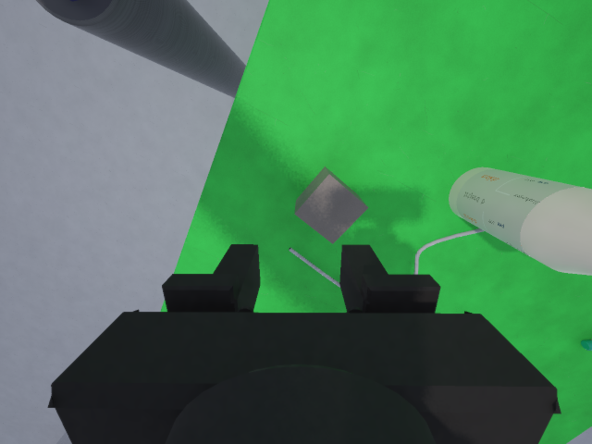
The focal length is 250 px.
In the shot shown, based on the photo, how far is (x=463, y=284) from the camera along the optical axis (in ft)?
1.006

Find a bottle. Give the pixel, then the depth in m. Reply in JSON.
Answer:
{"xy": [529, 215], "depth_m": 0.174}

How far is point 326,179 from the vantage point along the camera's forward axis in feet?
0.714

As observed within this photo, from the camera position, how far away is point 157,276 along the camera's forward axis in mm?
1293

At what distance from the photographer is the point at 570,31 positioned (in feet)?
0.702

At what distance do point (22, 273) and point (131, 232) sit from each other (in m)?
0.697

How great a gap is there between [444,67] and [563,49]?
4.03 inches

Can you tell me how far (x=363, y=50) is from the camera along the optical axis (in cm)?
22.3

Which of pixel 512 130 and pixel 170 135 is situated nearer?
pixel 512 130

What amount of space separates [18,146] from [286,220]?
1.477 meters

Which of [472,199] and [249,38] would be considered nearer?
[472,199]

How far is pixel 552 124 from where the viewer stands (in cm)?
24.0

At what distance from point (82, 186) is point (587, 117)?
5.083ft

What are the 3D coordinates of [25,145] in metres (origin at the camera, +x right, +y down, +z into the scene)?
(-1.182, -0.333, 1.075)

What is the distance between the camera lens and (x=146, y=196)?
1.140m

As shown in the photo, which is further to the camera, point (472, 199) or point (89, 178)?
point (89, 178)

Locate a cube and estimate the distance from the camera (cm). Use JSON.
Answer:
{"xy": [329, 205], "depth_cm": 22.6}

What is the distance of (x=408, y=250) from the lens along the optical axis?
0.959 ft

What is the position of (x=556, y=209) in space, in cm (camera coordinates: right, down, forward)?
(16.9, -0.8, 15.9)
